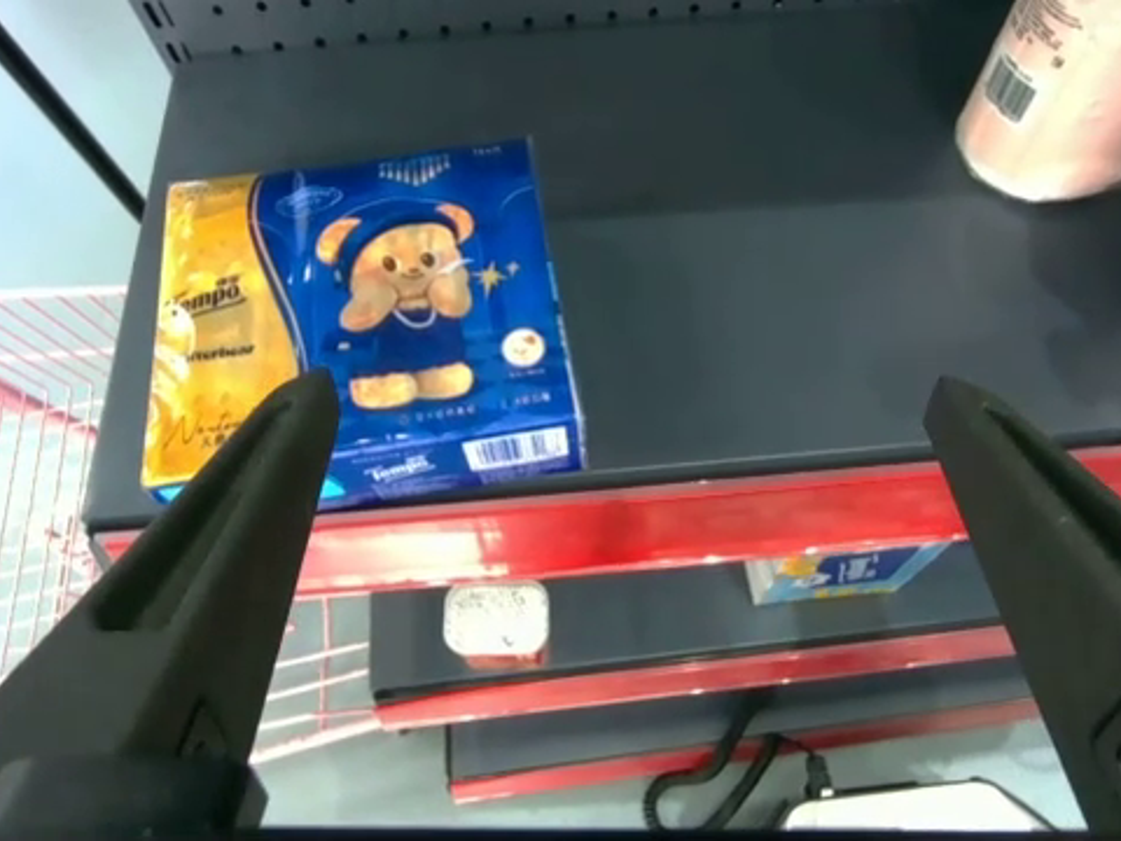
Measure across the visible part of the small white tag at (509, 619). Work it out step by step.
Physical size ≈ 8.2 cm
Opposite edges: (444, 619), (547, 619)
Size in the image = 547 - 444 = 103 px
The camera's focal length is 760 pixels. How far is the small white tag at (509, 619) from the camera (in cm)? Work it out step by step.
Depth = focal length × physical size / size in the image = 760 × 8.2 / 103 = 60.5 cm
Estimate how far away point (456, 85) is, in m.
0.41
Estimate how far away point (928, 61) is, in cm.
41.1
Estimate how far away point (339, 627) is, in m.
1.16
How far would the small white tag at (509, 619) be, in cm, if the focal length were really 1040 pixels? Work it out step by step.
Depth = focal length × physical size / size in the image = 1040 × 8.2 / 103 = 82.8 cm
